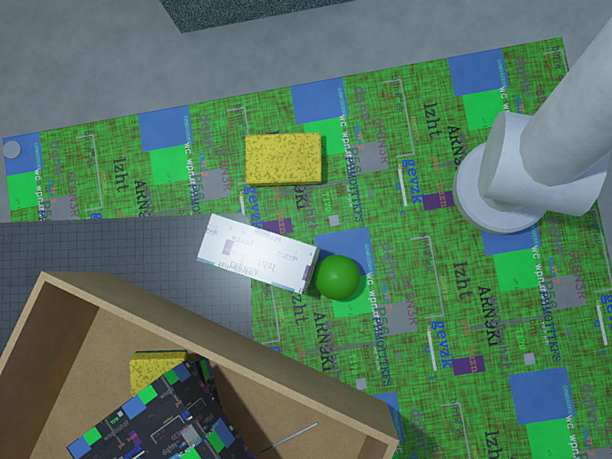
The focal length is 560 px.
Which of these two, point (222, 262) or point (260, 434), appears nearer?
point (222, 262)

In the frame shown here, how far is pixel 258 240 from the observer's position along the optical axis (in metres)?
0.66

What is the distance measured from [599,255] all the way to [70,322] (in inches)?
25.98

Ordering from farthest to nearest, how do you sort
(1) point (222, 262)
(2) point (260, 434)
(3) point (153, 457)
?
(2) point (260, 434) → (1) point (222, 262) → (3) point (153, 457)

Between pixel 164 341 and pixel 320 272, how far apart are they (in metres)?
0.23

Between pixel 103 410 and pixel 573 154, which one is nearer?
pixel 573 154

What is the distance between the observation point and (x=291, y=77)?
62.22 inches

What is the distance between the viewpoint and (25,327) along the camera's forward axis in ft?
1.92

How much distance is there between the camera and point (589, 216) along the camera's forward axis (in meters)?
0.71

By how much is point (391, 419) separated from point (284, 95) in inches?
17.00

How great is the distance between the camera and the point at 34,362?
2.089ft

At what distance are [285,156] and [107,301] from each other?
0.924ft

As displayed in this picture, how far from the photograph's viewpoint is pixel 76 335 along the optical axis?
71.6 cm

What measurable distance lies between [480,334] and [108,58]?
4.468 ft

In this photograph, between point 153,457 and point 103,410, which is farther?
point 103,410

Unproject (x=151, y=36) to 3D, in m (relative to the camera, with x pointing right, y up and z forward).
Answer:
(-0.444, 0.556, 1.622)

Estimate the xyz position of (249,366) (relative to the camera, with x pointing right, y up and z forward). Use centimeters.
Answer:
(-5.8, -13.9, 57.1)

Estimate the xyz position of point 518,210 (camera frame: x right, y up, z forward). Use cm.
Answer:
(25.9, 2.3, 68.7)

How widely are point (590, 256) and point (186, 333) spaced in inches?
19.83

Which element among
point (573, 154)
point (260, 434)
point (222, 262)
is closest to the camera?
point (573, 154)

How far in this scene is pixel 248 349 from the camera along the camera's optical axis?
0.66 metres

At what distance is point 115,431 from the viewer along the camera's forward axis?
0.59 m

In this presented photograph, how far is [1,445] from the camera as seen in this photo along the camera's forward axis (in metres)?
0.65
